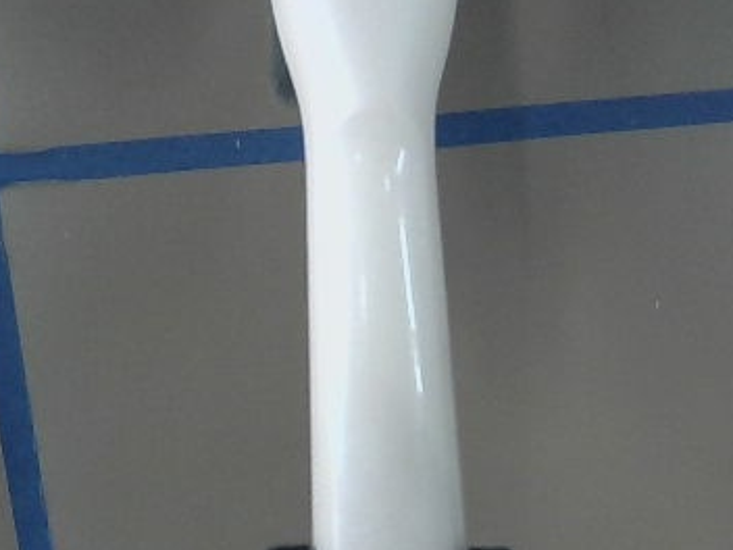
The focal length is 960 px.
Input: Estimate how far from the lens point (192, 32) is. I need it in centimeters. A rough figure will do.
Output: Estimated at 26 cm.
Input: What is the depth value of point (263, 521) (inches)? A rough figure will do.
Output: That's 12 in.
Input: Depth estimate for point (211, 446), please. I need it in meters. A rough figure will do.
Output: Estimated at 0.29 m.
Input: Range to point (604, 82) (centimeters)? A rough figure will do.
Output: Somewhere near 28 cm.
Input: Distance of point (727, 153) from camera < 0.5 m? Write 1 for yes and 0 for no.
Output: 1
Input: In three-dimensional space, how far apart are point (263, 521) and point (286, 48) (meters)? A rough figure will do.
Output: Best guess: 0.18 m.
